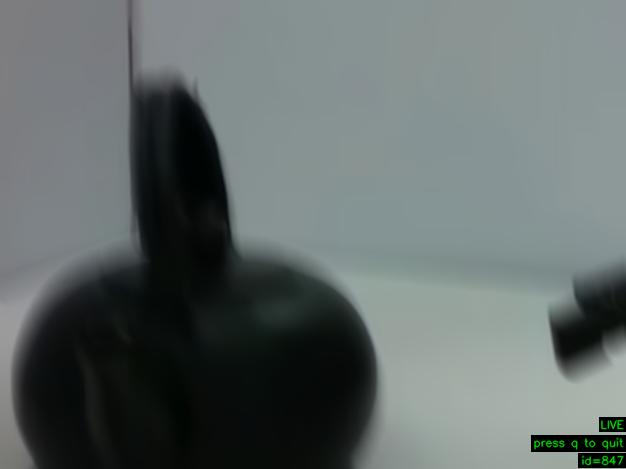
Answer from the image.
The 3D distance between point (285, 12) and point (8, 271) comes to 10 inches.
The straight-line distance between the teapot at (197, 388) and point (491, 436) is 7 inches.
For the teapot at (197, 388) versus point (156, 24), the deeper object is point (156, 24).
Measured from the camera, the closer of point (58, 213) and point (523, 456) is point (523, 456).
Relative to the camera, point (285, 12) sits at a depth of 33 inches.
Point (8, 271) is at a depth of 30 inches.
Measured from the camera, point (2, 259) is 30 inches away.
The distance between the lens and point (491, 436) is 21 inches.
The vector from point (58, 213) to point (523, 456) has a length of 17 inches.
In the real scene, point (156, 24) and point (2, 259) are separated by 9 inches, point to point.
